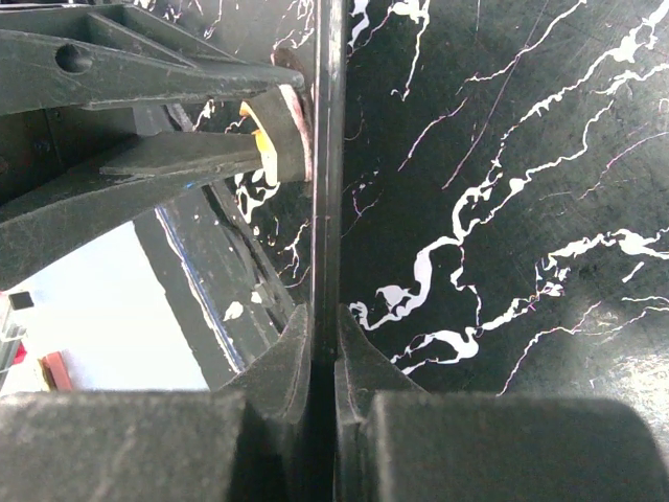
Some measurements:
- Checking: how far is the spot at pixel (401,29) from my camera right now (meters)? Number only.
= 0.250
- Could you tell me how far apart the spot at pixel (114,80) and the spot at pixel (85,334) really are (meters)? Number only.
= 0.559
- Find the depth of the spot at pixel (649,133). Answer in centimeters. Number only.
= 18.7
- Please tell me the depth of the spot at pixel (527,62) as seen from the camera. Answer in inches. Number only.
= 8.4
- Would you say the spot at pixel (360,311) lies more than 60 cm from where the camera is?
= nope
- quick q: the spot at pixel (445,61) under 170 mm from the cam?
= nope
